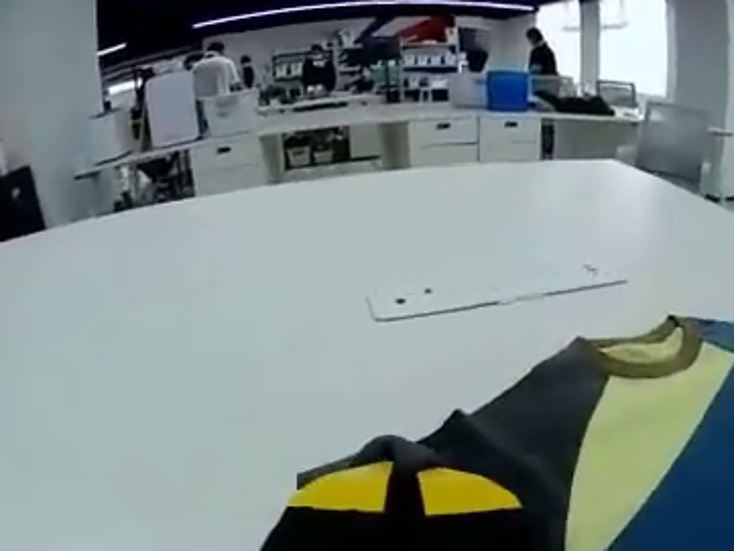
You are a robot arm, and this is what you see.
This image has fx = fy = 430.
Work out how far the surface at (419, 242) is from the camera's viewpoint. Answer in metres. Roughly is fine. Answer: 0.56
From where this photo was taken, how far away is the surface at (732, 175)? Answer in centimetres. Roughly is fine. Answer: 305
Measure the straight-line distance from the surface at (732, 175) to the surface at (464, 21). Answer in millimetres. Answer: 4770
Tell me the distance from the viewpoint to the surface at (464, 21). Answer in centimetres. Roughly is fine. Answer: 598
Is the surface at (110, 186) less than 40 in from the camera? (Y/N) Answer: N
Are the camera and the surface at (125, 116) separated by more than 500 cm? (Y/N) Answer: N
